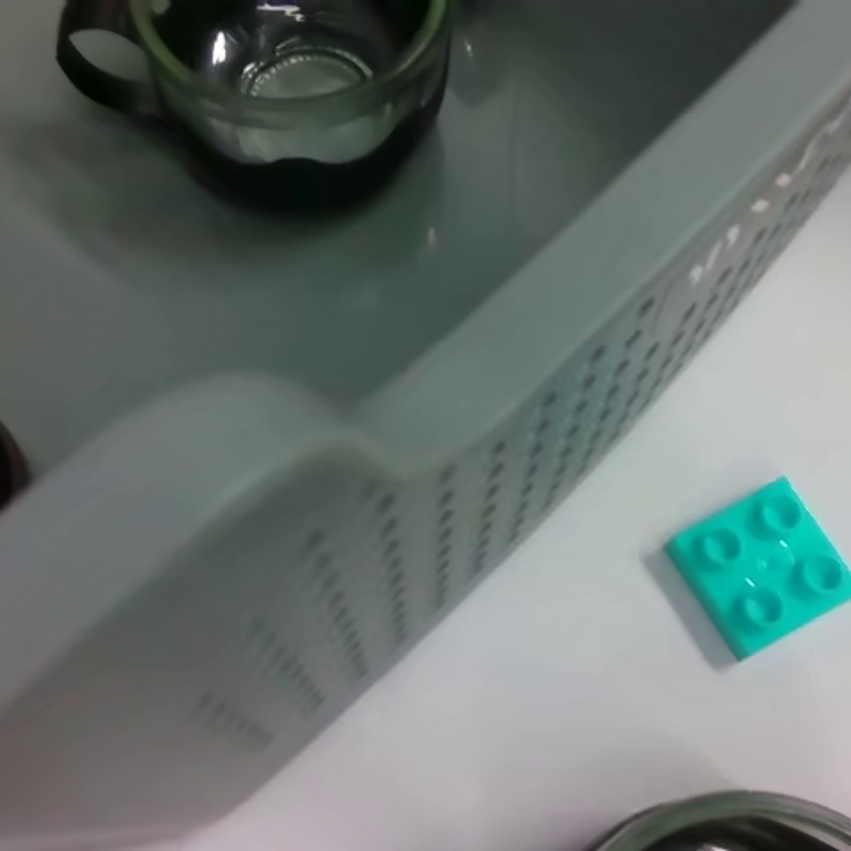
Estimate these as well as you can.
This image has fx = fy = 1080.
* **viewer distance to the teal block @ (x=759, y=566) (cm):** 24.6
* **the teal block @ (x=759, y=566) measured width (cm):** 3.2
